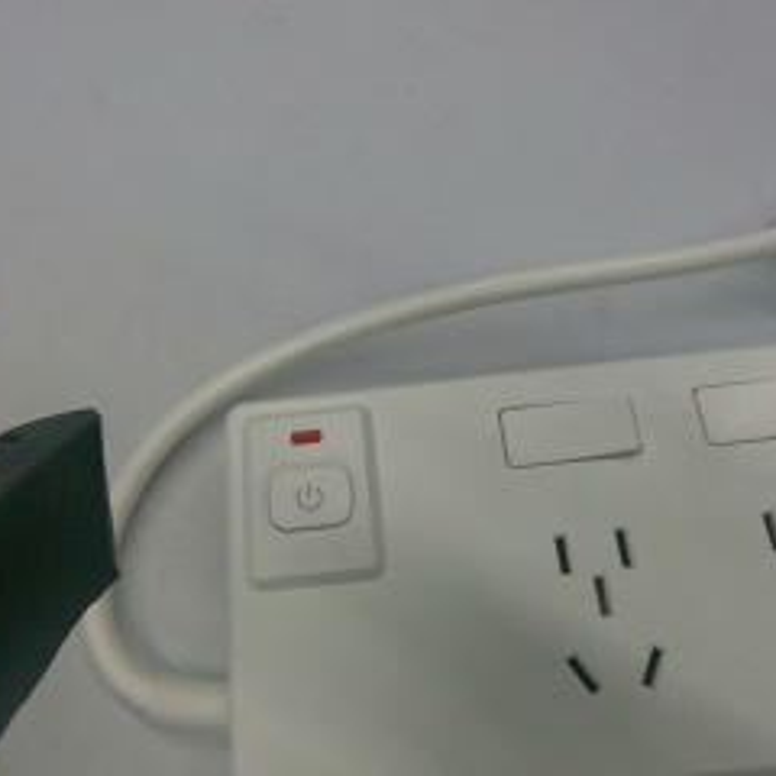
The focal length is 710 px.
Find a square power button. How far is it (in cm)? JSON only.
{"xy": [312, 502], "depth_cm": 15.2}
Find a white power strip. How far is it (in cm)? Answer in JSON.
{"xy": [525, 603], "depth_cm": 14.4}
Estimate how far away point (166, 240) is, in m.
0.213
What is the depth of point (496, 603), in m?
0.144
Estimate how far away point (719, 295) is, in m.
0.196
